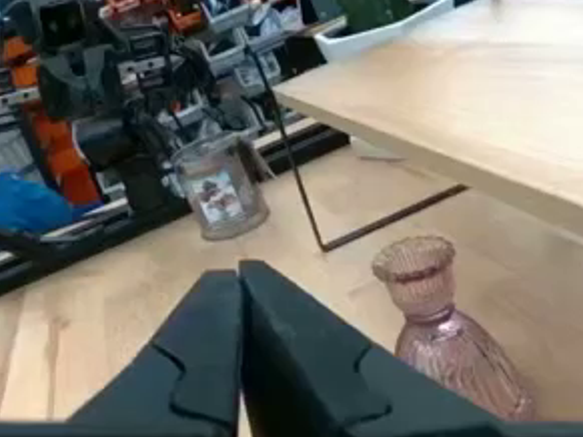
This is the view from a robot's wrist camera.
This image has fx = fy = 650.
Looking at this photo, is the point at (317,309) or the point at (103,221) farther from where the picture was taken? The point at (103,221)
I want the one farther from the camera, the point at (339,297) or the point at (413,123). The point at (339,297)
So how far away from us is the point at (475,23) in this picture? 47.7cm
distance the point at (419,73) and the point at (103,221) 49.7cm
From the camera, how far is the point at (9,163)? 268.5cm
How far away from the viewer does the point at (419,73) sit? 40.7cm
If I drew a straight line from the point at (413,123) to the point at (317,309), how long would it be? 25.4cm
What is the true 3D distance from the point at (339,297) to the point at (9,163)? 254.3cm
